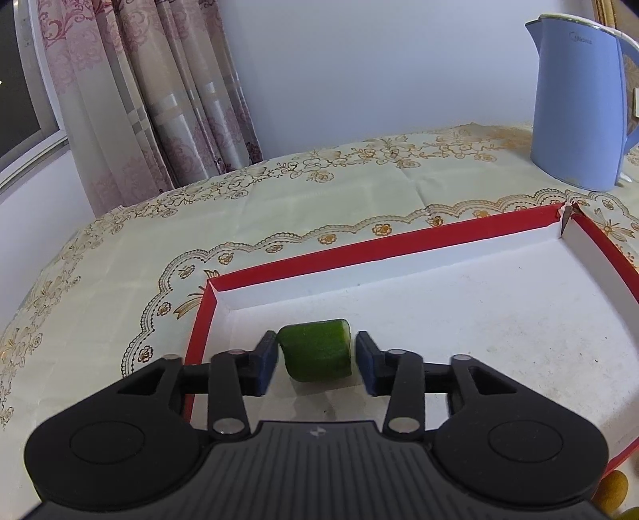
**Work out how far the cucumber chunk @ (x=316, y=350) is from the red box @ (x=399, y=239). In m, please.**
0.11 m

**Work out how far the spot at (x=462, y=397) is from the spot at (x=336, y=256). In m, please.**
0.16 m

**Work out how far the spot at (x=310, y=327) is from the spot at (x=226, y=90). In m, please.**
1.04 m

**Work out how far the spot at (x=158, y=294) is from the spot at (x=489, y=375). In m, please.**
0.29 m

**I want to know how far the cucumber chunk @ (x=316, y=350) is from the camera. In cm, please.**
14 cm

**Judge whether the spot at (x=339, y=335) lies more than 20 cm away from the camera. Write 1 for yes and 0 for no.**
0

